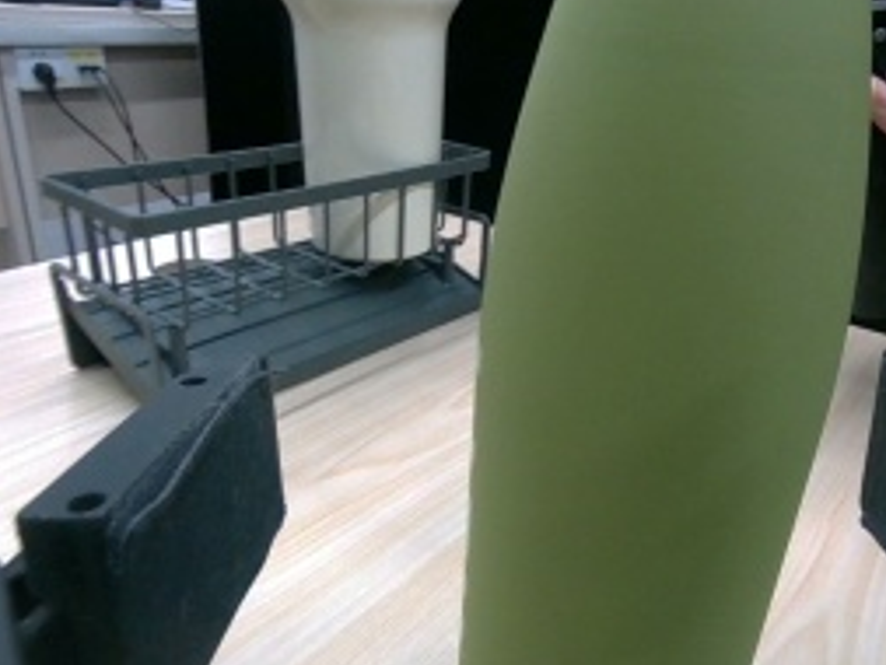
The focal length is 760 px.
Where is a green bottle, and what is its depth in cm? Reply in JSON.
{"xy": [681, 204], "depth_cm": 11.2}
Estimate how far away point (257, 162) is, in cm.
44.1
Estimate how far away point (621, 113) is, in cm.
11.2
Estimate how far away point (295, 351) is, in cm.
39.9
